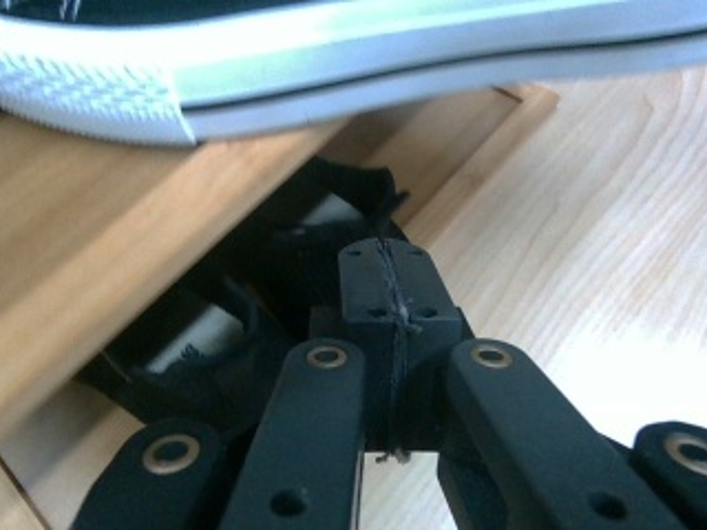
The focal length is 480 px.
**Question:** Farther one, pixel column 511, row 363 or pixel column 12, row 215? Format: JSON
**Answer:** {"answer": "pixel column 12, row 215"}

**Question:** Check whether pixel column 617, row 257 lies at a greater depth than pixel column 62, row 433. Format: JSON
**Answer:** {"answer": true}

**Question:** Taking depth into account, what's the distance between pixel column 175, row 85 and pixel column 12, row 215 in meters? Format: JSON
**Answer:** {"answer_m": 0.061}

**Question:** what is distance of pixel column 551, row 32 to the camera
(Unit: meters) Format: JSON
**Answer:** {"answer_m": 0.122}

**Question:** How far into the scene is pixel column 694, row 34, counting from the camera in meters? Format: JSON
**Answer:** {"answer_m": 0.122}

